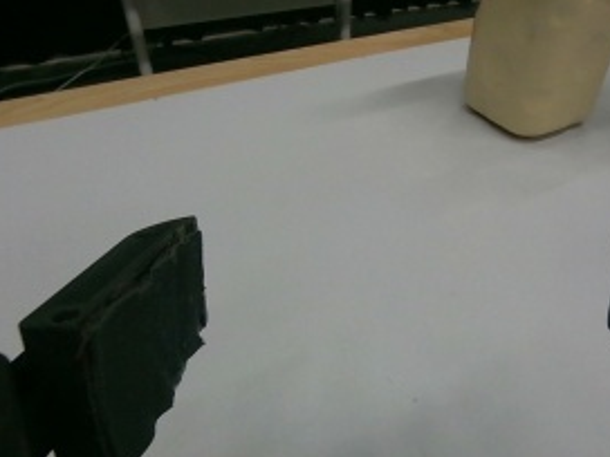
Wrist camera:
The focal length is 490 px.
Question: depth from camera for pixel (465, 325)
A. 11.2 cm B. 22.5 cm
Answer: B

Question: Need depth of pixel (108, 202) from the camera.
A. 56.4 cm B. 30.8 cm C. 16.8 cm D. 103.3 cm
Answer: B

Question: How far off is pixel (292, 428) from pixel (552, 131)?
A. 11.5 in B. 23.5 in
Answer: A

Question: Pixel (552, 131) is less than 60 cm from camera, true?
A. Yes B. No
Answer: A

